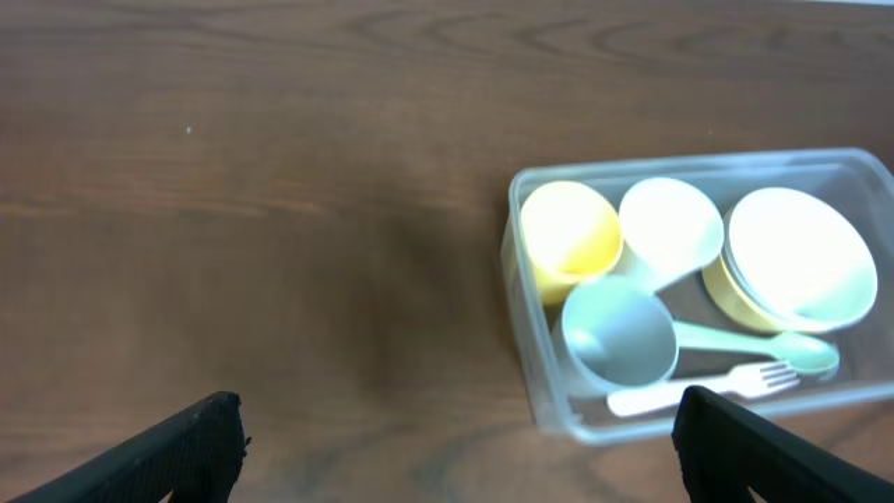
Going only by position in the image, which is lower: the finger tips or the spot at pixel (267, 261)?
In the image, the finger tips appear lower than the spot at pixel (267, 261).
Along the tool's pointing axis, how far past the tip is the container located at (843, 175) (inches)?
It's 12 in.
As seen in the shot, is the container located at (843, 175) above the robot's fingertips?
Yes.
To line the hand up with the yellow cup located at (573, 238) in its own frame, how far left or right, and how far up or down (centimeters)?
Move 10 cm to the right and 8 cm down.
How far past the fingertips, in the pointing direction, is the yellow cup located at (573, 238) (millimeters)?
Roughly 265 mm ahead of the tips.
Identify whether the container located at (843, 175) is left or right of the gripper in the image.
Right, I think.
